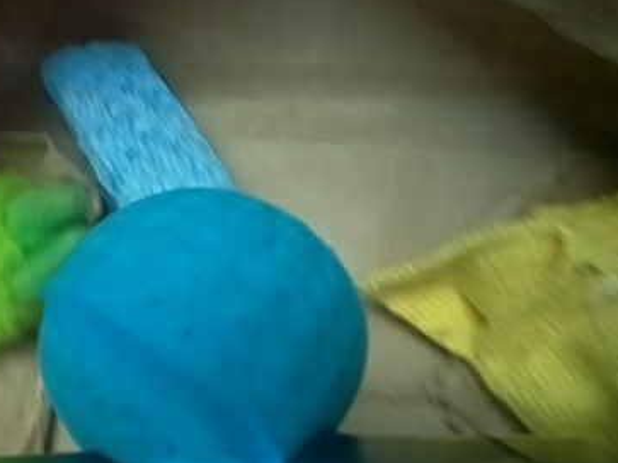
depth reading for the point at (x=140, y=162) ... 13.5 centimeters
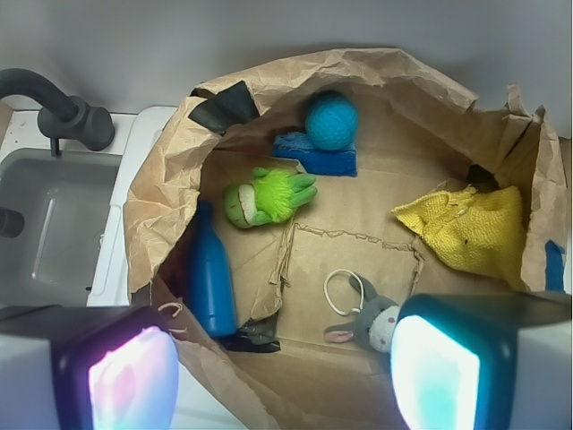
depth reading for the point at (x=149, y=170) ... 16.3 centimeters
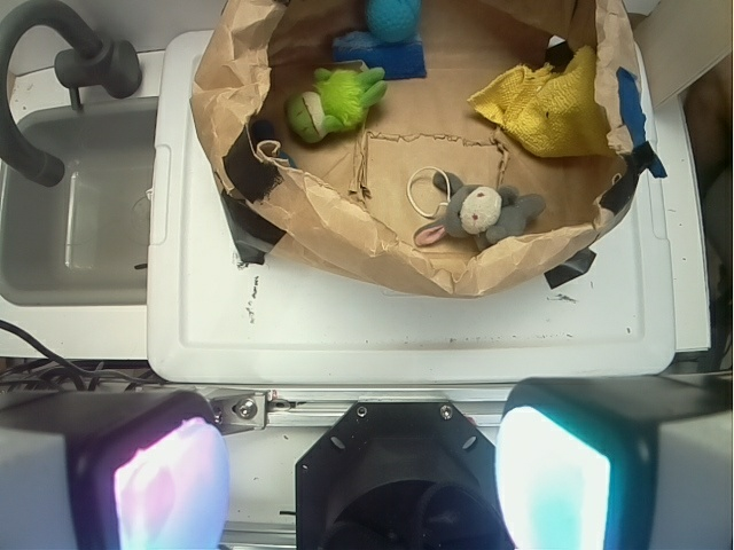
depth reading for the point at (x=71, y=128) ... 34.6 centimeters
